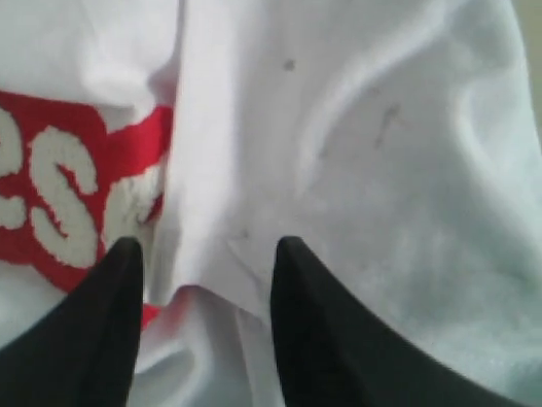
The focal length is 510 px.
I need the approach-axis distance from the fingertips to the white T-shirt at pixel (321, 66). [cm] Round it. 5 cm
From the wrist camera view, is the white T-shirt at pixel (321, 66) on the gripper's left side? Yes or no? no
Would the jaws have to travel up or down in the wrist-cam image to be aimed directly at the white T-shirt at pixel (321, 66)? up
